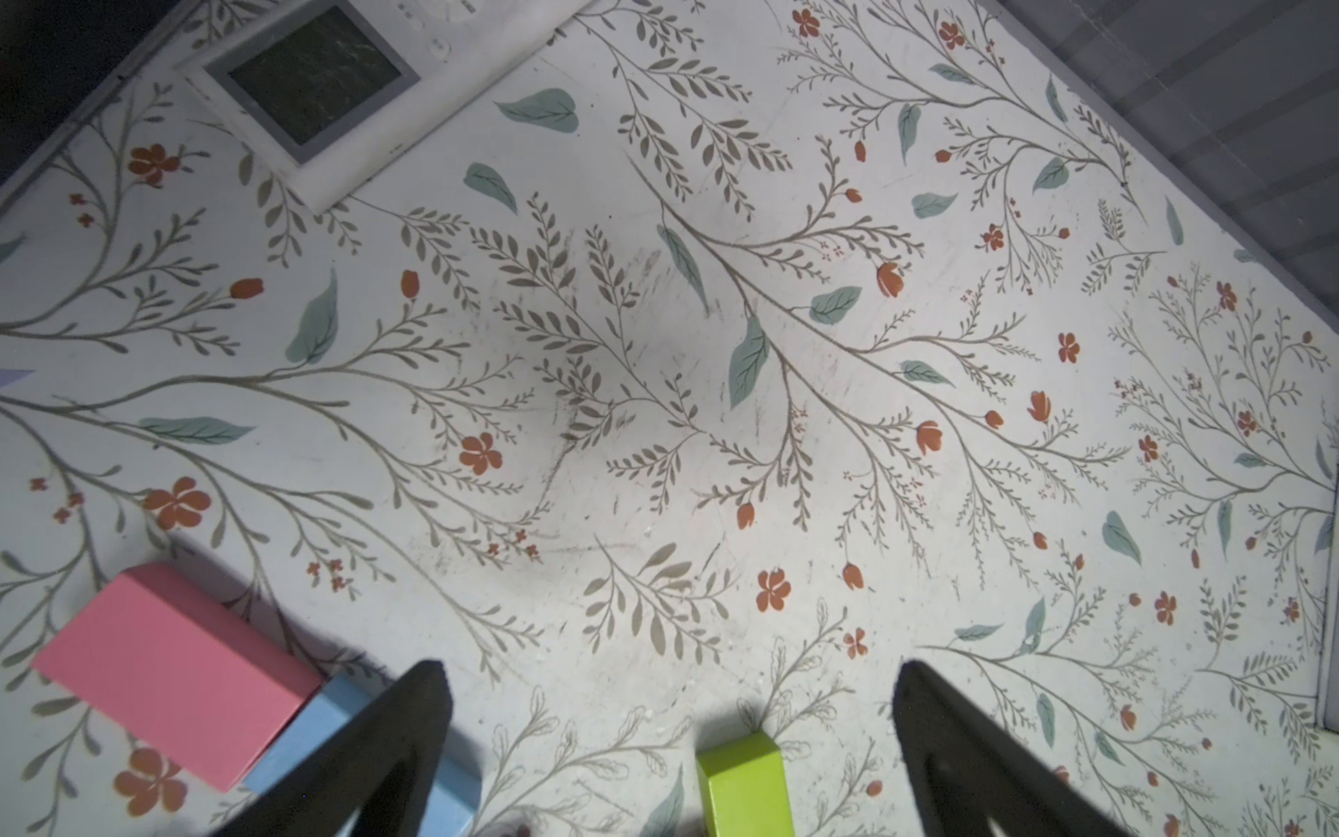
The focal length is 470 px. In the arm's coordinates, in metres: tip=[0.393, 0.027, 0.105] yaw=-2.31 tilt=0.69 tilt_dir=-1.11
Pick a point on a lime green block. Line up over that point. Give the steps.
Lime green block: pixel (741, 771)
Spot straight below the gripper: (604, 598)
Error right in the image ≈ 0.049 m
Error up in the image ≈ -0.057 m
Image right, in the arm's axes = (cos(yaw), sin(yaw)) = (cos(-2.31), sin(-2.31)) = (-0.674, -0.739)
Image up, in the arm's axes = (-sin(yaw), cos(yaw)) = (0.739, -0.674)
Move = error right · image right + error up · image up = 0.049 · (-0.674, -0.739) + (-0.057) · (0.739, -0.674) = (-0.075, 0.002) m
Target = tip + move = (0.393, 0.027) + (-0.075, 0.002) = (0.318, 0.029) m
Distance to move = √((-0.075)² + 0.002²) = 0.075 m
Lined up before the move (within 0.02 m)? 0.075 ≥ 0.02, so no
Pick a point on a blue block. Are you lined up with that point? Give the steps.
Blue block: pixel (453, 800)
Spot straight below the gripper: (604, 598)
Error right in the image ≈ -0.048 m
Error up in the image ≈ -0.052 m
Image right, in the arm's axes = (cos(yaw), sin(yaw)) = (cos(-2.31), sin(-2.31)) = (-0.674, -0.739)
Image up, in the arm's axes = (-sin(yaw), cos(yaw)) = (0.739, -0.674)
Move = error right · image right + error up · image up = -0.048 · (-0.674, -0.739) + (-0.052) · (0.739, -0.674) = (-0.006, 0.071) m
Target = tip + move = (0.393, 0.027) + (-0.006, 0.071) = (0.387, 0.098) m
Distance to move = √((-0.006)² + 0.071²) = 0.071 m
Lined up (within 0.02 m)? 0.071 ≥ 0.02, so no
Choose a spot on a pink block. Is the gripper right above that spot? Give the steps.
Pink block: pixel (155, 652)
Spot straight below the gripper: (604, 598)
Error right in the image ≈ -0.127 m
Error up in the image ≈ -0.005 m
Image right, in the arm's axes = (cos(yaw), sin(yaw)) = (cos(-2.31), sin(-2.31)) = (-0.674, -0.739)
Image up, in the arm's axes = (-sin(yaw), cos(yaw)) = (0.739, -0.674)
Move = error right · image right + error up · image up = -0.127 · (-0.674, -0.739) + (-0.005) · (0.739, -0.674) = (0.082, 0.097) m
Target = tip + move = (0.393, 0.027) + (0.082, 0.097) = (0.475, 0.124) m
Distance to move = √(0.082² + 0.097²) = 0.127 m
Lined up (within 0.02 m)? 0.127 ≥ 0.02, so no
